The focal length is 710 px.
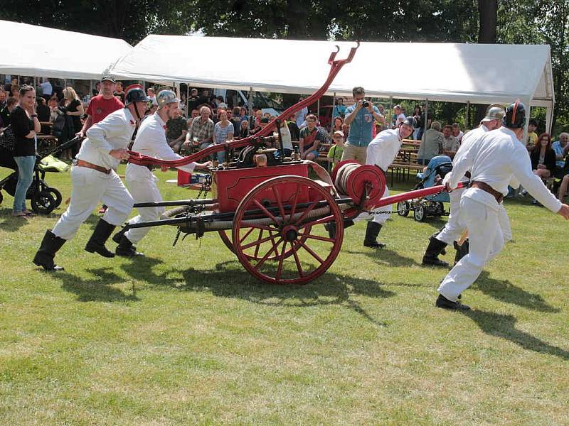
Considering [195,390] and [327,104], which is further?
[327,104]

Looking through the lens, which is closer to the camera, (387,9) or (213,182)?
(213,182)

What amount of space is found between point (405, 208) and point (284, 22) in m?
21.1

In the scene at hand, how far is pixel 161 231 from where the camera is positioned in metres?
9.83

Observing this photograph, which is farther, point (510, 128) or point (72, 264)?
point (72, 264)

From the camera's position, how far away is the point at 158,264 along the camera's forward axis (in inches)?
312

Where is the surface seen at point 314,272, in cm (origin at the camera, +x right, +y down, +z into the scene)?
(30, 60, 713)

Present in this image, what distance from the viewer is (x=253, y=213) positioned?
6.83 m

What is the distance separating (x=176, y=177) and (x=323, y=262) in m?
9.41

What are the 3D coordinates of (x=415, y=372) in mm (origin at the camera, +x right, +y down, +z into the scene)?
(932, 1134, 5008)

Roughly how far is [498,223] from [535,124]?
13.4 meters

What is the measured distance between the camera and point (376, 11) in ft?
104

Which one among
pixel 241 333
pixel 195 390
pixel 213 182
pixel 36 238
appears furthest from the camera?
pixel 36 238

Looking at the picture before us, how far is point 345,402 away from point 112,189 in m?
3.94

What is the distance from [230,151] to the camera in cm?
723

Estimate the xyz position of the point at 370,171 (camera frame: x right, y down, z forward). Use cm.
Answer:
(90, -43, 737)

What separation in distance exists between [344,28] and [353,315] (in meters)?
29.2

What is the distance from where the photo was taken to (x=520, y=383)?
4898mm

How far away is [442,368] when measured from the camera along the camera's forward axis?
511 cm

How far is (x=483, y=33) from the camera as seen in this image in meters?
23.8

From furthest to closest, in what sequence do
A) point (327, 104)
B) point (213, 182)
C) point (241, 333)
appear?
1. point (327, 104)
2. point (213, 182)
3. point (241, 333)

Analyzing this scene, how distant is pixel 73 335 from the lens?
5.40m

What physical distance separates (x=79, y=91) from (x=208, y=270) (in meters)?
24.6
